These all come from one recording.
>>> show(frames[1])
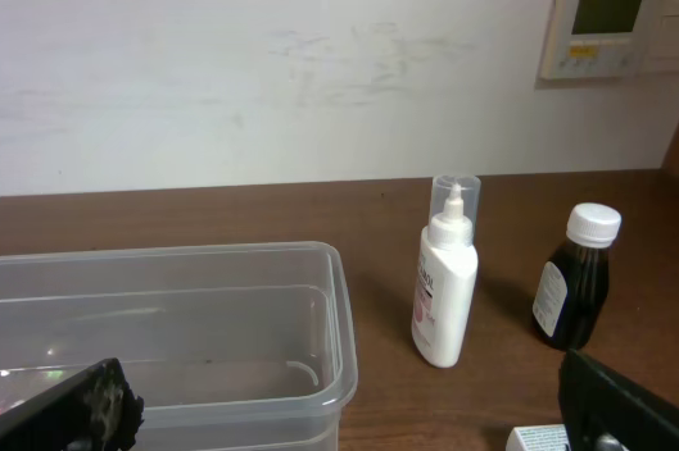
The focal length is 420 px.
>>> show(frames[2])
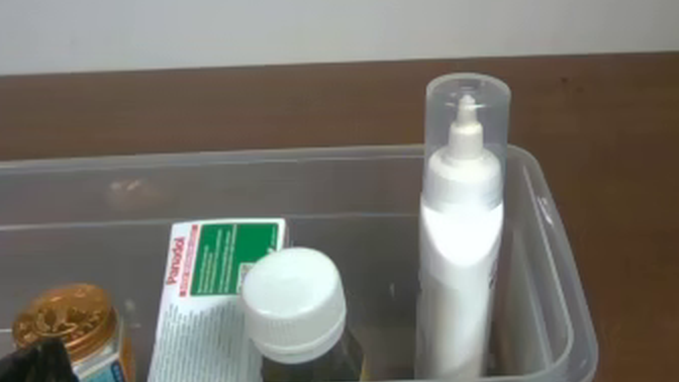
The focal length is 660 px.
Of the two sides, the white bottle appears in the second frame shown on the right.
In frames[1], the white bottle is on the right.
